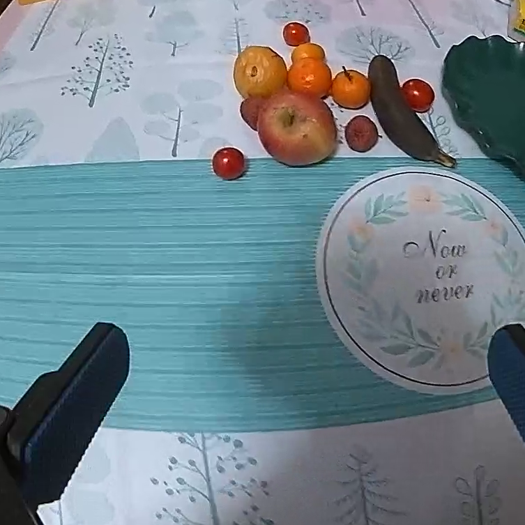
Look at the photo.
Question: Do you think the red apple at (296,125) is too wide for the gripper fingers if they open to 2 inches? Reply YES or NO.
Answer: YES

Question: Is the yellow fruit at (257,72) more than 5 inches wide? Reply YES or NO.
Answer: NO

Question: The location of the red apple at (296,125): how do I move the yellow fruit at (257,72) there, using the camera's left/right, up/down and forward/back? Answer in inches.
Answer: Right 1.5 inches, down 2.4 inches and back 1.8 inches

